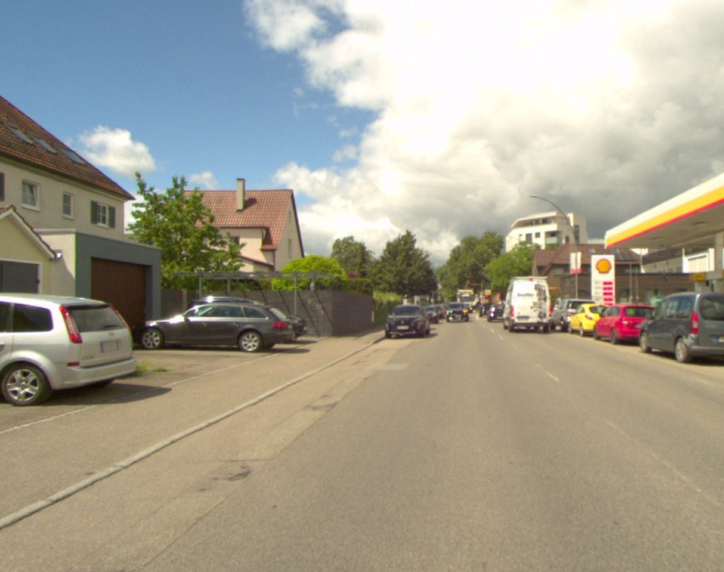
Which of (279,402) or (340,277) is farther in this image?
(340,277)

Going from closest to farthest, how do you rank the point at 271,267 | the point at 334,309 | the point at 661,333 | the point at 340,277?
the point at 661,333
the point at 334,309
the point at 340,277
the point at 271,267

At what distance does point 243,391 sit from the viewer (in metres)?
10.9

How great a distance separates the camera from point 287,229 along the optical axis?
44.3 m

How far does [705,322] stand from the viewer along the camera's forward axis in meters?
11.4

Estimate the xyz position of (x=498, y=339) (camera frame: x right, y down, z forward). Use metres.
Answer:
(5.94, 2.29, 22.17)

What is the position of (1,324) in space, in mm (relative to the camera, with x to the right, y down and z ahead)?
(-4934, 571, 8677)

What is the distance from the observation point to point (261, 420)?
845 centimetres

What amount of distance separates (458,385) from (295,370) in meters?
4.87

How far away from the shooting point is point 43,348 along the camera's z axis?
849 cm

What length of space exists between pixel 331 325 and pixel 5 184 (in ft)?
47.0

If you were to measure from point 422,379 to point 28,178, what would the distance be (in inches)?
868

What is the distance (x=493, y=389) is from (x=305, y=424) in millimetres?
3796

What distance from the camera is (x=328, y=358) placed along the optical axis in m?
16.7

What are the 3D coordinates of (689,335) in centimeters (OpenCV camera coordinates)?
(782, 117, 1171)

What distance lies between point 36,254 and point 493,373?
12073mm

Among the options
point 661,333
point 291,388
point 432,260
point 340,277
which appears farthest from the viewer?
point 432,260

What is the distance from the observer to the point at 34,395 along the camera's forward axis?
8.41 m

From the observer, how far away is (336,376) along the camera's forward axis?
42.9ft

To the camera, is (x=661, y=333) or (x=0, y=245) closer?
(x=661, y=333)

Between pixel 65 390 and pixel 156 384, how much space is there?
2.85m

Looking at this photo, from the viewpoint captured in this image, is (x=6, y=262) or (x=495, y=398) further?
(x=6, y=262)

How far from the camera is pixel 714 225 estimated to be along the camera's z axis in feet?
76.4
